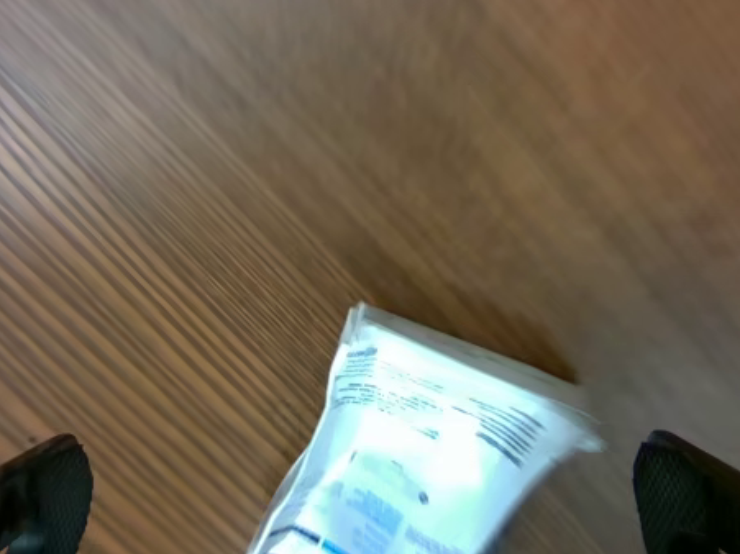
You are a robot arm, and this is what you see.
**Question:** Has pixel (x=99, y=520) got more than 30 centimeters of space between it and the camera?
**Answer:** Nope.

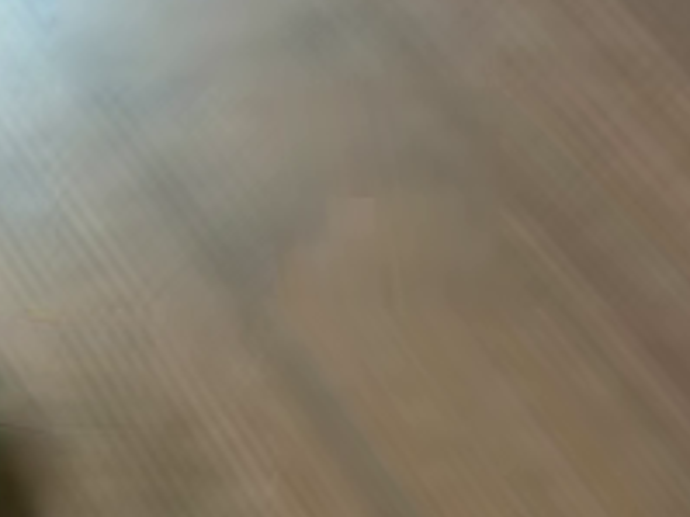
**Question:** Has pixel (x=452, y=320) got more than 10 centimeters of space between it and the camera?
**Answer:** Yep.

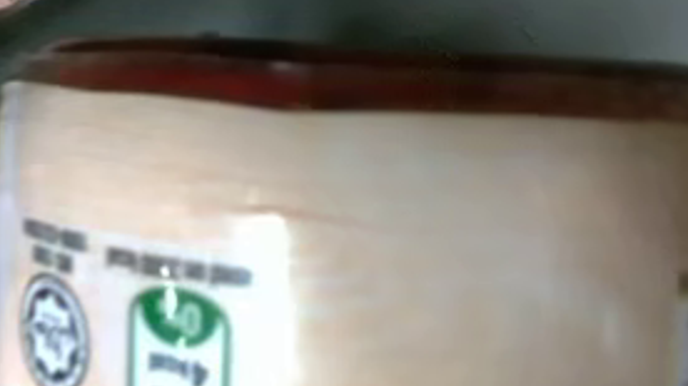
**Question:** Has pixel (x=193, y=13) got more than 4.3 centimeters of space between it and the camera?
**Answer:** Yep.

